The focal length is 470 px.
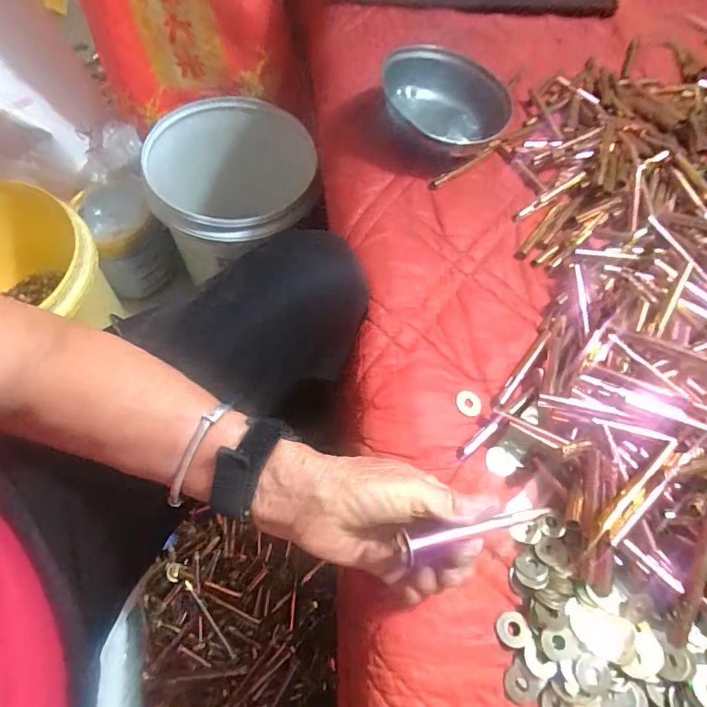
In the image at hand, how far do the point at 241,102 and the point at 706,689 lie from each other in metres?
0.879

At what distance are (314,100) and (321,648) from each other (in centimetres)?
83.4

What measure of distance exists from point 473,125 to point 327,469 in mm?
423

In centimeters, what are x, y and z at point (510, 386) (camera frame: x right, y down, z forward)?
(13.2, 2.7, 39.0)

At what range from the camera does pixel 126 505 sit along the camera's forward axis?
39.4 centimetres

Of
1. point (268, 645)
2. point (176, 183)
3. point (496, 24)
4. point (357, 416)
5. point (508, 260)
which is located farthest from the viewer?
point (176, 183)

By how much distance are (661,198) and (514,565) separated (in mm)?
416

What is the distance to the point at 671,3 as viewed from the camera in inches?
33.89

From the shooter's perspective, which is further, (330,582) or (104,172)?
(104,172)

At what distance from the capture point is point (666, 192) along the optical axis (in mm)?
493

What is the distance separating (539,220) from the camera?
0.473 meters

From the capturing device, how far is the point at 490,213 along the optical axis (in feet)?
1.547

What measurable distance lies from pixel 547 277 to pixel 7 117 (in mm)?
891

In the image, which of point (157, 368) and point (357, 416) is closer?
point (157, 368)

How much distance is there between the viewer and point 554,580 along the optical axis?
0.323 m

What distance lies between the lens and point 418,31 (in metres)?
0.653

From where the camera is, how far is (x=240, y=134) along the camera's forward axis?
2.579ft

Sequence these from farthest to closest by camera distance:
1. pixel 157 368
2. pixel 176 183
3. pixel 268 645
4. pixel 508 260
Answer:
1. pixel 176 183
2. pixel 268 645
3. pixel 508 260
4. pixel 157 368

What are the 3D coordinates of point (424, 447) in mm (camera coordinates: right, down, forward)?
(55, 73, 361)

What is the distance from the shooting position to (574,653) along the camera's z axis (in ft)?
0.978

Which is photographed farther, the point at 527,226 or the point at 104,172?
the point at 104,172

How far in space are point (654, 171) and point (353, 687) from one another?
1.810ft

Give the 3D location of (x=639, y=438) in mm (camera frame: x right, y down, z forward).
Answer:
(212, 63, 346)
